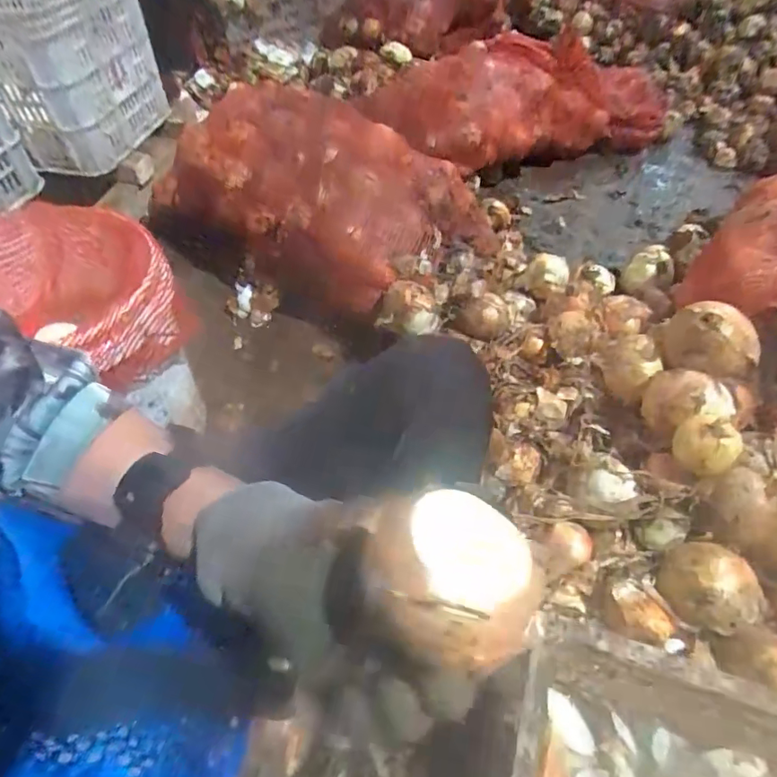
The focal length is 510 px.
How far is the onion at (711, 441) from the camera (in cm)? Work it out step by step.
Endpoints: (671, 445), (743, 445)
Actual size ≈ 8.5 cm
Size in pixels = 743 − 671 = 72 px
Depth = focal length × actual size ÷ size in pixels = 510 × 8.5 ÷ 72 = 60.2 cm
